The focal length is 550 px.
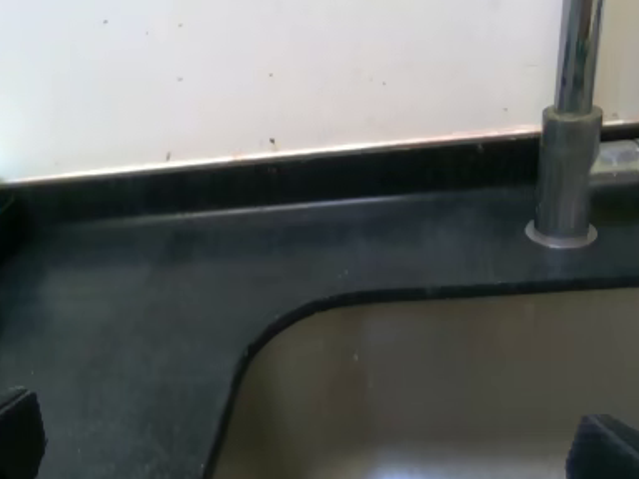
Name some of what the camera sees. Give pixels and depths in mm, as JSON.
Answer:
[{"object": "faucet", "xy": [581, 85], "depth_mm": 362}]

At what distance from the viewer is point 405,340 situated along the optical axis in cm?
39.6

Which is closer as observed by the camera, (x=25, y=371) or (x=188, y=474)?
(x=188, y=474)

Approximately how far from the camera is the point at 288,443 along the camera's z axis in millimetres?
383

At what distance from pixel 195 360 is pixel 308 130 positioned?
23.4cm

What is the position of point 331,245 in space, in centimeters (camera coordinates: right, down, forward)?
(1.0, 0.5, 44.7)

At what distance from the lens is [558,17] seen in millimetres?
431

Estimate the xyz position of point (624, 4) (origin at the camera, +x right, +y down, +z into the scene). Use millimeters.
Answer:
(239, -184, 430)

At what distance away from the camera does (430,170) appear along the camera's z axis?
0.483 metres

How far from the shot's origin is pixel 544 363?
1.311 ft

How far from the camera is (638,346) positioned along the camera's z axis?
0.389 m

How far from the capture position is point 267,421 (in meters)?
0.359

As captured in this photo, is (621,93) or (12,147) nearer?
(621,93)

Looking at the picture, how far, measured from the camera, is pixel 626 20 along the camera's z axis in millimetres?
435

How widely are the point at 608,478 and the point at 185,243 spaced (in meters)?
0.429

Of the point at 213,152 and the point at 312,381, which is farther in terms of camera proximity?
the point at 213,152

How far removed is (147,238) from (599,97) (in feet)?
1.360

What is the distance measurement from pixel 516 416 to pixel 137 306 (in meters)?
0.302
